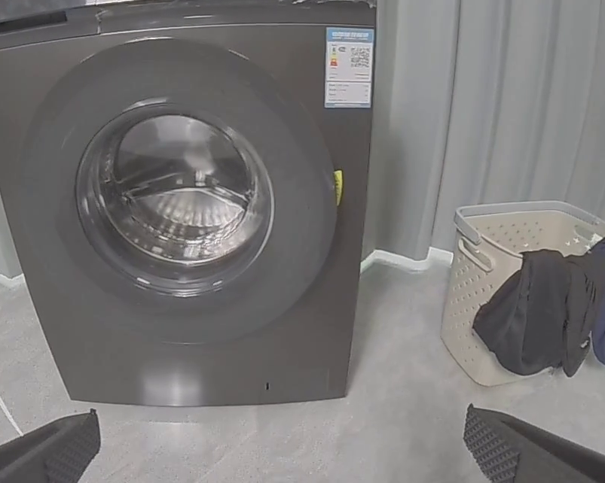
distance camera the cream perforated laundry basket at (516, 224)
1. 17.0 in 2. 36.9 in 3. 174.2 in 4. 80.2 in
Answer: 2.
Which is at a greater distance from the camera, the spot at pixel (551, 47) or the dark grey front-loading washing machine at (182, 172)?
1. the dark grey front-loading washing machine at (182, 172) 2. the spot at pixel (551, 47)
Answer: 2.
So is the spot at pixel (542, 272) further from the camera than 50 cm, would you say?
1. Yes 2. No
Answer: 1.
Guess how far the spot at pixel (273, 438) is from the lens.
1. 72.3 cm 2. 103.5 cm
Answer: 1.
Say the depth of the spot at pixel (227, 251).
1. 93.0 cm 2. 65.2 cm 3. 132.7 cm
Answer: 2.
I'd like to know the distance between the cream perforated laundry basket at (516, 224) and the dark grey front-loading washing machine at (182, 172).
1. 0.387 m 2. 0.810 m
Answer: 2.
